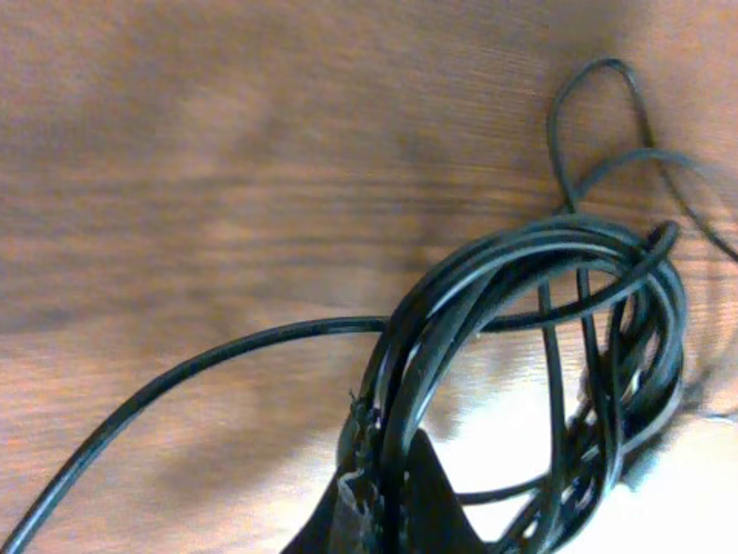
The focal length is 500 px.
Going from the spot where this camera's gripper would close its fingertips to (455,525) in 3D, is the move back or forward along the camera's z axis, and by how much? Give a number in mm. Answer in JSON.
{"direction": "back", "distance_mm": 34}

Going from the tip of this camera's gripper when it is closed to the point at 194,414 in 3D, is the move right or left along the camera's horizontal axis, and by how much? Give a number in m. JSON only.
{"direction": "left", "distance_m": 0.050}

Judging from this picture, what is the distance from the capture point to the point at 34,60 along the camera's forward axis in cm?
11.7

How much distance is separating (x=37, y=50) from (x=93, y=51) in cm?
1.1

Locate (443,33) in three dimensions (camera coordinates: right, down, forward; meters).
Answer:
(0.025, -0.082, 0.167)

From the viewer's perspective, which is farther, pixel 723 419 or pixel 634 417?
pixel 723 419

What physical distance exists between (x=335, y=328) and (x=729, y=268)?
0.221 meters

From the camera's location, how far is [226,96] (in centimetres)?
13.6

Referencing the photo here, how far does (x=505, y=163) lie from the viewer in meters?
0.178

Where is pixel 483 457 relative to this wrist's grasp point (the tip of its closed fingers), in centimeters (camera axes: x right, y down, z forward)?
(3.5, 3.0, 7.9)

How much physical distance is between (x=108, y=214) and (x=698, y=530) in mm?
287

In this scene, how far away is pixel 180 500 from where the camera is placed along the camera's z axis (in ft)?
0.428

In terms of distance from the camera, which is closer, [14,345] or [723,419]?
[14,345]

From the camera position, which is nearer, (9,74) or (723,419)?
(9,74)

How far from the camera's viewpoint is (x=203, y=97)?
5.24 inches

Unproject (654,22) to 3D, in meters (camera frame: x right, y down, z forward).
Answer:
(0.130, -0.116, 0.218)

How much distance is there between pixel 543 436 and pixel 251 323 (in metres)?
0.120

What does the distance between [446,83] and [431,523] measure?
5.66 inches

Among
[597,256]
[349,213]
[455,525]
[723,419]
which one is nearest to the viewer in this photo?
[455,525]

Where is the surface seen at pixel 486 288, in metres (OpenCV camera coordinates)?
(0.025, 0.002, 0.106)

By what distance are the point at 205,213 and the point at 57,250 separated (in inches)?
1.33

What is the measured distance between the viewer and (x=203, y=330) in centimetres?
13.3

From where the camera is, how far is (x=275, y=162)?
0.142m

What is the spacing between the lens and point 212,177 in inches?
5.28

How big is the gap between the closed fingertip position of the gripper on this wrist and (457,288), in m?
0.034

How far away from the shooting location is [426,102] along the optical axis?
16.3 centimetres

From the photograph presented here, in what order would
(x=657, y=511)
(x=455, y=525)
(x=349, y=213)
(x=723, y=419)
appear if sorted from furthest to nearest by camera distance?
1. (x=723, y=419)
2. (x=657, y=511)
3. (x=349, y=213)
4. (x=455, y=525)
